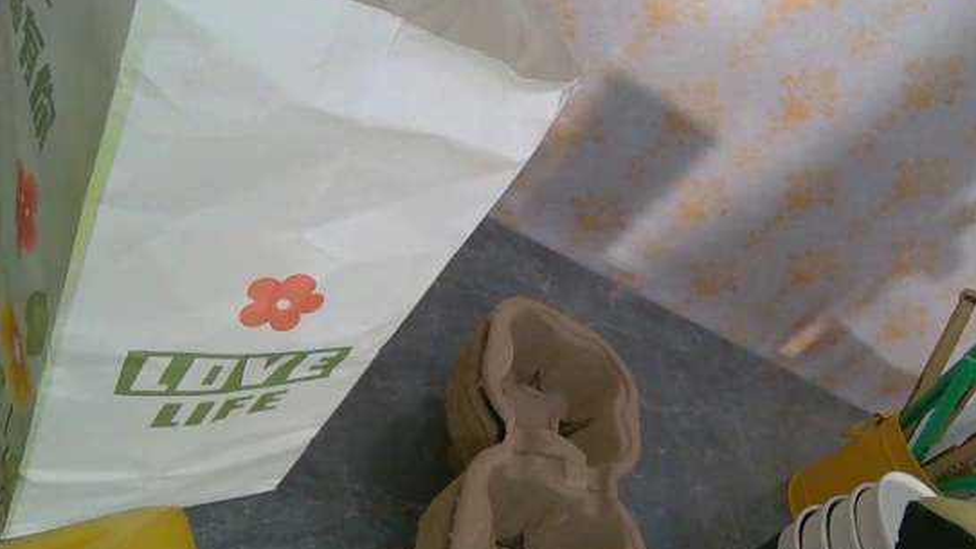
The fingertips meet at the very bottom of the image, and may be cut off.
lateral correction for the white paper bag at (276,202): left
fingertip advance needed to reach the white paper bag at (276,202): 11 centimeters
